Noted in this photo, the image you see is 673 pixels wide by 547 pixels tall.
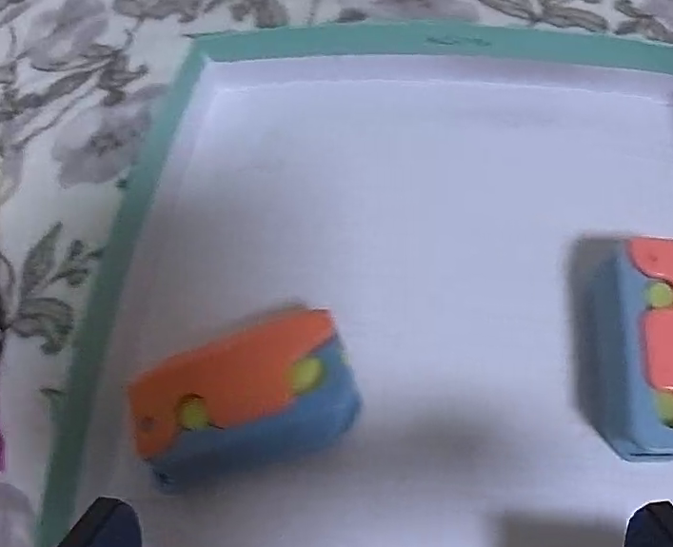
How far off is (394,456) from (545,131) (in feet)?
0.463

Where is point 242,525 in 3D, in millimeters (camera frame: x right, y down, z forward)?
(-30, 77, 168)

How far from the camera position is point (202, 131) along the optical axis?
25.1 centimetres

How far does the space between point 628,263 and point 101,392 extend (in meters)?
0.177

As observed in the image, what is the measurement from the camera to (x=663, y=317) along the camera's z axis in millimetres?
157

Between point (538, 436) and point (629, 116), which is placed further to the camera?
point (629, 116)

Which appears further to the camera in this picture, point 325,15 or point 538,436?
point 325,15

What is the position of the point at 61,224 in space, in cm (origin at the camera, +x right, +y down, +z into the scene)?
(-12.5, -2.5, 24.5)

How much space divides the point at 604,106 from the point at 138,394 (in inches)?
8.38

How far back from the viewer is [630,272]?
16.6 cm

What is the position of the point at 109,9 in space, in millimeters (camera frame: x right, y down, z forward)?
(-143, -167, 323)

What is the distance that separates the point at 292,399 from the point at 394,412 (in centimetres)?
3.4

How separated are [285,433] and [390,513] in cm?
4.0

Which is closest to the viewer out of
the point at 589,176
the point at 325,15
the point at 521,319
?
the point at 521,319

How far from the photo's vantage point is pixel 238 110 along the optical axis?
254mm

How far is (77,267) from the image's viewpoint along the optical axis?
0.232 metres

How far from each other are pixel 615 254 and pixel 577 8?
0.164 m

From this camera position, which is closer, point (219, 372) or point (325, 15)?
point (219, 372)

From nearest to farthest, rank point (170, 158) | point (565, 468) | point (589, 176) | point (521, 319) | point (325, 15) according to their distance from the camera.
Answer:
point (565, 468)
point (521, 319)
point (589, 176)
point (170, 158)
point (325, 15)

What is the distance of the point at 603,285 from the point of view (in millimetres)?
173

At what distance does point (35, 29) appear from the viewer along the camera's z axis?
1.092 feet

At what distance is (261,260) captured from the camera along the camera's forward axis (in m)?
0.213

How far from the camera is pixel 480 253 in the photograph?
0.199 meters
